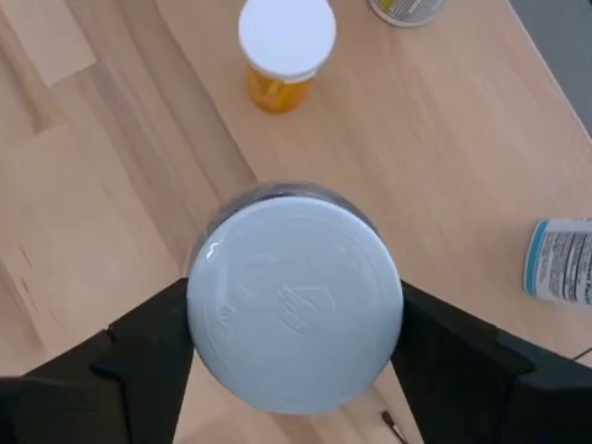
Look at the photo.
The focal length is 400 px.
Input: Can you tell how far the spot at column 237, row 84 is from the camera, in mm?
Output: 250
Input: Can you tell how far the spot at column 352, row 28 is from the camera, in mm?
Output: 259
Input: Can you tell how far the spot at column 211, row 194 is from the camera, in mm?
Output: 288
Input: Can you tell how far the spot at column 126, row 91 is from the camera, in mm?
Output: 283
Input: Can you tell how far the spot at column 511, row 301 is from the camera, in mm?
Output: 264
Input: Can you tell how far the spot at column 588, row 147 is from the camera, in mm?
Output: 275
